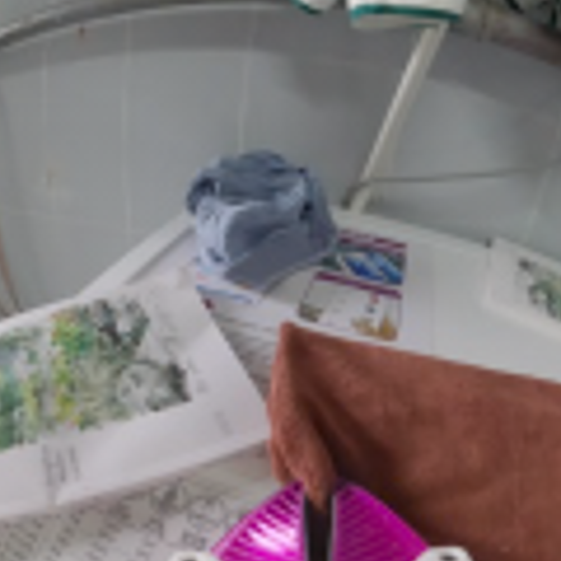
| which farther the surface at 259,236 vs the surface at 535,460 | surface at 259,236 |
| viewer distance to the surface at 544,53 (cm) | 29.7 |
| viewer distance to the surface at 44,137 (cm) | 62.5 |
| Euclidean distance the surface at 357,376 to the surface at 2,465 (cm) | 21.4 |
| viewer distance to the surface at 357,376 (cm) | 23.7 |
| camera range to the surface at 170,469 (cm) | 18.3 |
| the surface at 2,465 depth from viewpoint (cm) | 16.2 |
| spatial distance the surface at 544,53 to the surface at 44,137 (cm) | 76.5 |
